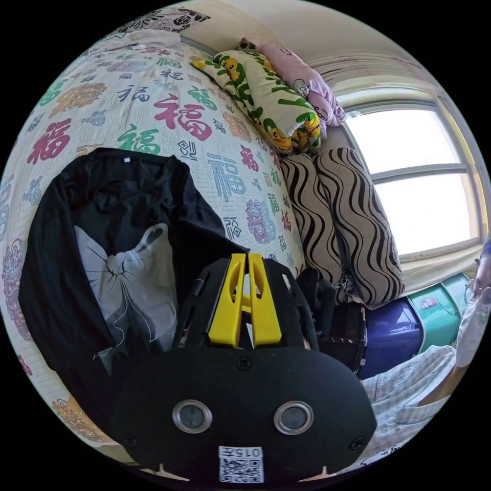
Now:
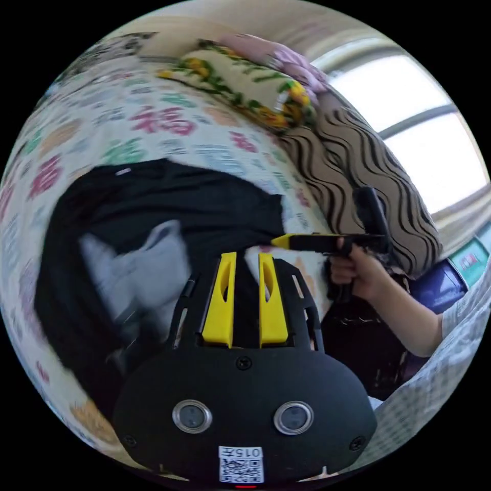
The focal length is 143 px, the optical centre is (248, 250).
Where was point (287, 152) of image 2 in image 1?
[284, 174]
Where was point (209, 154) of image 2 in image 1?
[217, 166]
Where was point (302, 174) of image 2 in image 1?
[291, 199]
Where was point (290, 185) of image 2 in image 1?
[279, 208]
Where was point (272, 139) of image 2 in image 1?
[273, 159]
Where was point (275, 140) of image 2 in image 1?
[276, 161]
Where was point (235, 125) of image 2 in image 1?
[246, 139]
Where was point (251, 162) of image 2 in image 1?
[252, 181]
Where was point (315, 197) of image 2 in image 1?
[297, 222]
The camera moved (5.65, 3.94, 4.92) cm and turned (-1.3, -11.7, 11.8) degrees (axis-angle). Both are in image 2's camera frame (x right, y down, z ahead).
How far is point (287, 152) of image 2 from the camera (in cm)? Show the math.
Match in image 1: (284, 174)
Lens distortion: too large to triangulate
Depth by eye ≈ 85.9 cm
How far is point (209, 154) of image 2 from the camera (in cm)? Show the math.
Match in image 1: (217, 166)
Lens distortion: too large to triangulate
Depth by eye ≈ 44.0 cm
